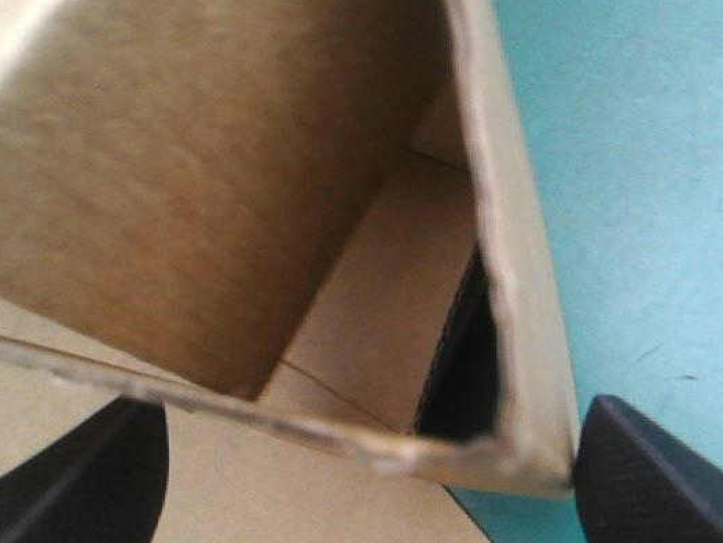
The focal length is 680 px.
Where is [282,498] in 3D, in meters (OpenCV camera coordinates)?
(-0.028, 0.081, 0.244)

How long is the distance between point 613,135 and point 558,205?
0.104 ft

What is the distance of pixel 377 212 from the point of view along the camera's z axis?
260 millimetres

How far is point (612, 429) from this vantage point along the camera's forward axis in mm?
107

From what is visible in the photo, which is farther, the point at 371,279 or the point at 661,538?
the point at 371,279

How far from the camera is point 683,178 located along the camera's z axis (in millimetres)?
229

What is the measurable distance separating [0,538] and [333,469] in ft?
0.574

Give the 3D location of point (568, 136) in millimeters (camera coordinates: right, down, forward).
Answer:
(75, -49, 246)

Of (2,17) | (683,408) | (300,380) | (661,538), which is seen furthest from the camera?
(300,380)

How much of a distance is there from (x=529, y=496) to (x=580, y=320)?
0.195ft

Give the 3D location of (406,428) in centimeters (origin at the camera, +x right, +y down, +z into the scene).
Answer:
(1.5, 5.4, 23.6)

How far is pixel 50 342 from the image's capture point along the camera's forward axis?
302 mm

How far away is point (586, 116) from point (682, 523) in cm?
18.6

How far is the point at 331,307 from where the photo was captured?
25.7 centimetres

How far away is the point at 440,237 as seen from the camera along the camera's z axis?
250 mm

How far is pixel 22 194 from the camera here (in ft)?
0.256

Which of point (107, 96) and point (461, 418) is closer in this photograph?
point (107, 96)

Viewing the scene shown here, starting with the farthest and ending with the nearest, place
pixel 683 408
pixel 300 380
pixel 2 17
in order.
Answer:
pixel 300 380 > pixel 683 408 > pixel 2 17

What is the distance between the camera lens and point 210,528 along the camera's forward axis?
0.250 m

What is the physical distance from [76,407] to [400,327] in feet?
0.471

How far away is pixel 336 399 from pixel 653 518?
161mm

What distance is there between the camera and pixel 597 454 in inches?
4.42
